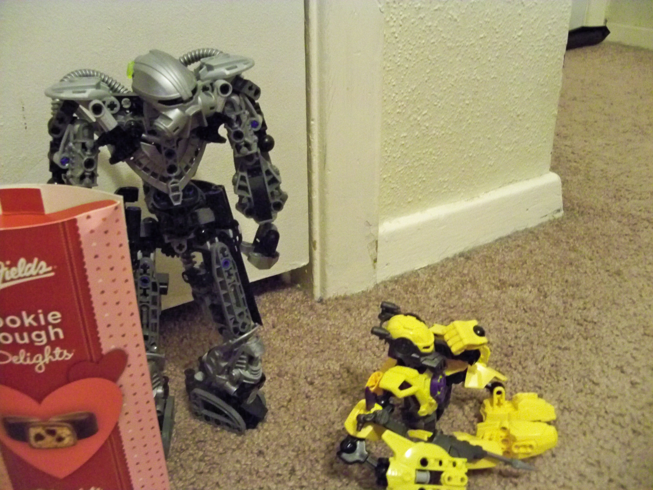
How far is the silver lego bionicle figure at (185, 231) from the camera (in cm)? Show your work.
Edges: (139, 55), (238, 431)
True size ≈ 20.9 cm
Size in pixels = √((238 − 139)² + (431 − 55)²) = 389 px
Focal length ≈ 660 px
Depth = focal length × true size / size in pixels = 660 × 20.9 / 389 = 35.5 cm
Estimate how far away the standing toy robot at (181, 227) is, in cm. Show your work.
Edges: (145, 53), (240, 432)
True size ≈ 21.0 cm
Size in pixels = √((240 − 145)² + (432 − 53)²) = 391 px
Depth = focal length × true size / size in pixels = 660 × 21.0 / 391 = 35.4 cm
